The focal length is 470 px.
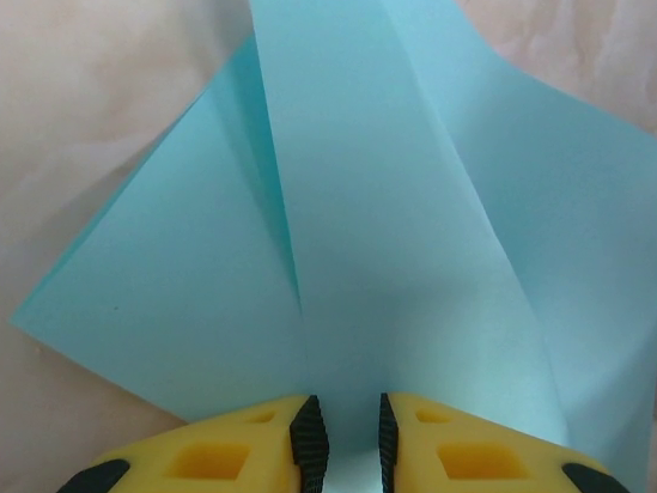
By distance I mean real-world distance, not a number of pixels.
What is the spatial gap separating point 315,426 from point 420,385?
0.025 meters

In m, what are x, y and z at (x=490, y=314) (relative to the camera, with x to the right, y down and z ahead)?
(0.036, 0.015, 0.103)

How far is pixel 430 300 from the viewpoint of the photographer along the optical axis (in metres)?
0.096

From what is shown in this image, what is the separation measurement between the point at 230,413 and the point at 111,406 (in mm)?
19

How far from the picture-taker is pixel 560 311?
11.5cm

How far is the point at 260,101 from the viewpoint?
79 mm

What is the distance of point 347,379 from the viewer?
0.091m

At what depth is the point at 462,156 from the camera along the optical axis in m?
0.097

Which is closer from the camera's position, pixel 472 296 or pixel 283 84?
pixel 283 84

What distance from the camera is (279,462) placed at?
0.067 meters

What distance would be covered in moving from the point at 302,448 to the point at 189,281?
0.034 m

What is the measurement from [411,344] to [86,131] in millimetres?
69

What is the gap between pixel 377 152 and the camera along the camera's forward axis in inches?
3.46

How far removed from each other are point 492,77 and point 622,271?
66 mm

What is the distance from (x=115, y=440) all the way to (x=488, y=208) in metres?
0.084

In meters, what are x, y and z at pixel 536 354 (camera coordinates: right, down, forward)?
(0.050, 0.026, 0.111)

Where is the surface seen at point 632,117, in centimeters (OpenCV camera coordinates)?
(8.1, -3.4, 12.2)

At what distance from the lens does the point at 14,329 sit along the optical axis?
0.070 metres

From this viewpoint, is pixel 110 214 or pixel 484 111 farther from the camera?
pixel 484 111

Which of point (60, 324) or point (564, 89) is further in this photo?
point (564, 89)

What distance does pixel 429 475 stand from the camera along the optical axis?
0.200 feet
